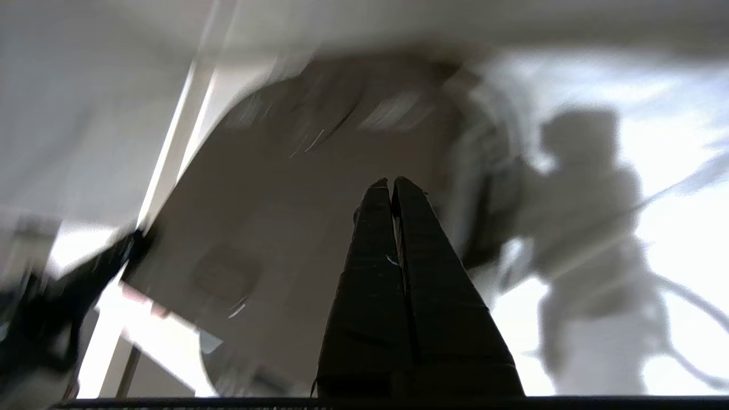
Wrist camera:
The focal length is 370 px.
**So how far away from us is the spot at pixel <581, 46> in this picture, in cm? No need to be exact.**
38 centimetres, roughly.

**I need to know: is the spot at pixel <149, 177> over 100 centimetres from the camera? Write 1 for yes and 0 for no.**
0

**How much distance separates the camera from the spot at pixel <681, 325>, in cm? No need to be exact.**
32 centimetres, roughly.

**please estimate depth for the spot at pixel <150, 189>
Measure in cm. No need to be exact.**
It's roughly 75 centimetres from the lens.

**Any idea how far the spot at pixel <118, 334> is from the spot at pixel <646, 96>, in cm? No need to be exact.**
My estimate is 99 centimetres.

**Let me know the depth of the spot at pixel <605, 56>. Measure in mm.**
It's roughly 367 millimetres from the lens.

